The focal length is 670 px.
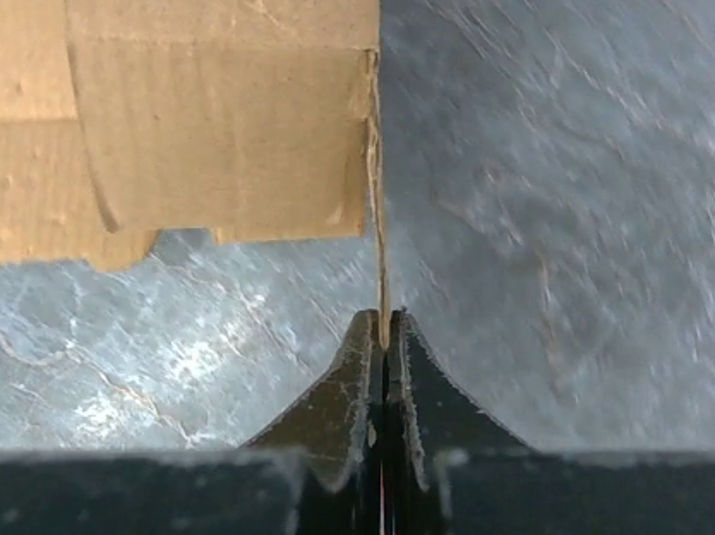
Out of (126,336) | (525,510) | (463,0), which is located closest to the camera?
(525,510)

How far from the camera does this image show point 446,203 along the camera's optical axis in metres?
0.226

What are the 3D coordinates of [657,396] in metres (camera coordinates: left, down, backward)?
(-0.112, 0.048, -0.244)

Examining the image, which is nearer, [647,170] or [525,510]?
[525,510]

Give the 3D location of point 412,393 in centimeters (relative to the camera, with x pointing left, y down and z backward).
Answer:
(-0.8, 1.8, -9.7)

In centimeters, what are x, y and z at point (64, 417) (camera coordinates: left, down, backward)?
(10.1, 5.2, -23.7)

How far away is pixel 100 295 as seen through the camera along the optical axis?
229 millimetres

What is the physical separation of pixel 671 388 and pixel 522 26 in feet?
0.466

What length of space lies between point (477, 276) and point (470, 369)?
0.111 feet

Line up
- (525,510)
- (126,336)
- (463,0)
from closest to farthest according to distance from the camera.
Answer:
(525,510) < (463,0) < (126,336)

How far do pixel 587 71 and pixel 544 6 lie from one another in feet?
0.085

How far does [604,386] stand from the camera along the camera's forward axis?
0.795 ft

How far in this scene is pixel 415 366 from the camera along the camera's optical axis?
0.109 meters

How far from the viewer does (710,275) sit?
0.234 metres

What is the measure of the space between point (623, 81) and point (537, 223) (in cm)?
5.6

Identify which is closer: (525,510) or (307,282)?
(525,510)

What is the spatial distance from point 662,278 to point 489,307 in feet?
0.209

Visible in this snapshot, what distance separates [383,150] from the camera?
0.221 m

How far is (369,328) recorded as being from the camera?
0.132 m

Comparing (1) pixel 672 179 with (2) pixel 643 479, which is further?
(1) pixel 672 179

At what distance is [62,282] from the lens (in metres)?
0.227

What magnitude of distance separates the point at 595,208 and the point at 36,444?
211 mm

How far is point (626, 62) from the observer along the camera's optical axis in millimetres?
217
